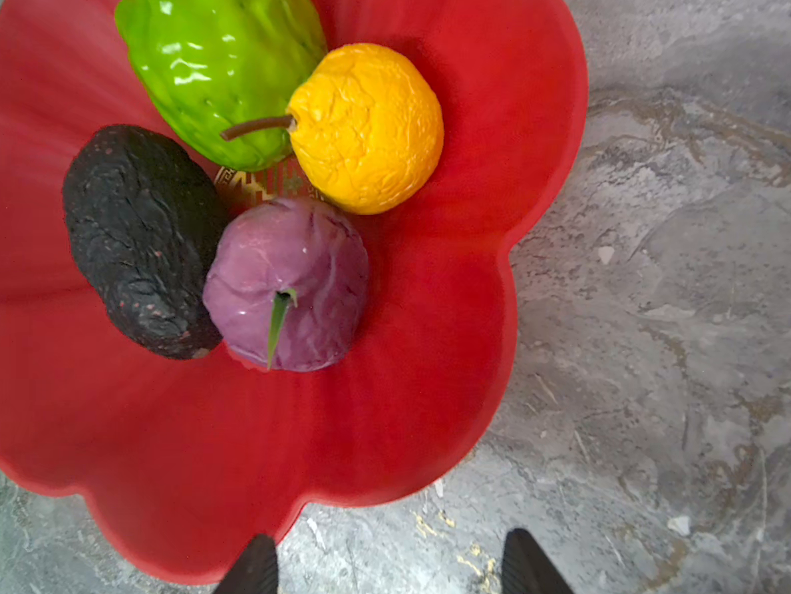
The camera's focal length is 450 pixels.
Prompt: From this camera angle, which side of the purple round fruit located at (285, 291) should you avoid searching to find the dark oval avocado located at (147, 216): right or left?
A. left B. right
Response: B.

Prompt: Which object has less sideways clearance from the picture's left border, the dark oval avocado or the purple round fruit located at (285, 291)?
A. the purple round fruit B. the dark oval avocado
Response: B.

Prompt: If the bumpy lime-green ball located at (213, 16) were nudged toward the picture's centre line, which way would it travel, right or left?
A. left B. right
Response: B.

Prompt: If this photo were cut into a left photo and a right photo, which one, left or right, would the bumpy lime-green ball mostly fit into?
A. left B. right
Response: A.

